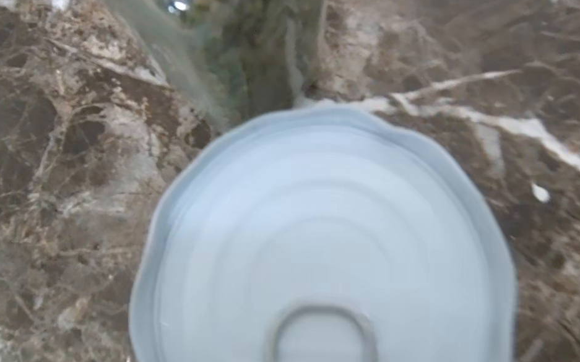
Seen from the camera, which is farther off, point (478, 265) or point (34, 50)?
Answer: point (34, 50)
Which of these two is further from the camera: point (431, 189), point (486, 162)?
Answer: point (486, 162)
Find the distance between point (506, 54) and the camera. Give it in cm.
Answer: 15.2
